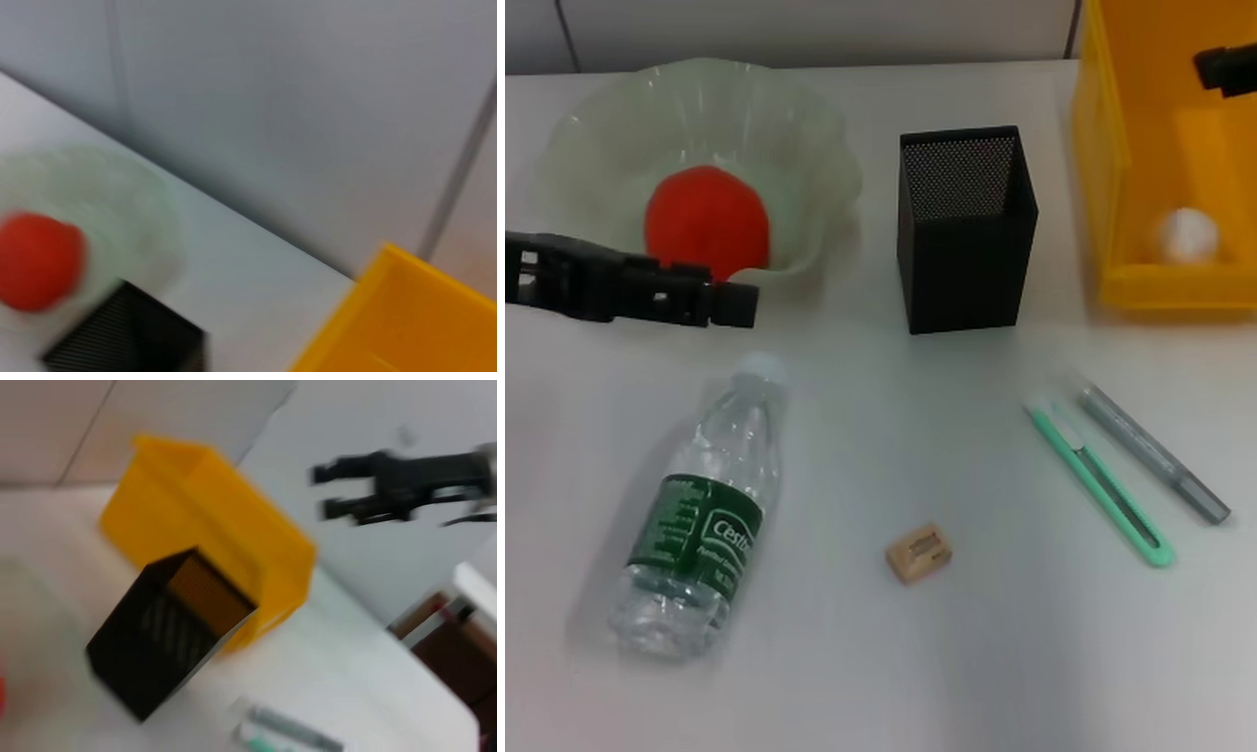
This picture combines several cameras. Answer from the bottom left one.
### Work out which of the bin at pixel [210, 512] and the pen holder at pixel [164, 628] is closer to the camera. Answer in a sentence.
Depth-wise, of the bin at pixel [210, 512] and the pen holder at pixel [164, 628], the nearer is the pen holder.

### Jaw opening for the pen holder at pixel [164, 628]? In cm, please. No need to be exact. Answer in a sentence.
The real-world width of the pen holder at pixel [164, 628] is close to 7 cm.

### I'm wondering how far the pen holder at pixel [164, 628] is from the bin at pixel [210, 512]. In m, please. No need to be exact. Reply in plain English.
Straight-line distance, the bin at pixel [210, 512] to the pen holder at pixel [164, 628]: 0.14 m.

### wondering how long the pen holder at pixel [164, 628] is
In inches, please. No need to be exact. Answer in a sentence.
Measured end to end, the pen holder at pixel [164, 628] is approximately 5 in.

